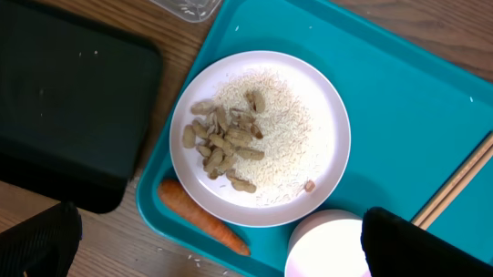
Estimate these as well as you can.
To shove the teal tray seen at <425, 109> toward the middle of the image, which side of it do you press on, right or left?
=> right
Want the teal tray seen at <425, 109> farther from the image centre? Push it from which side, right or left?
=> left
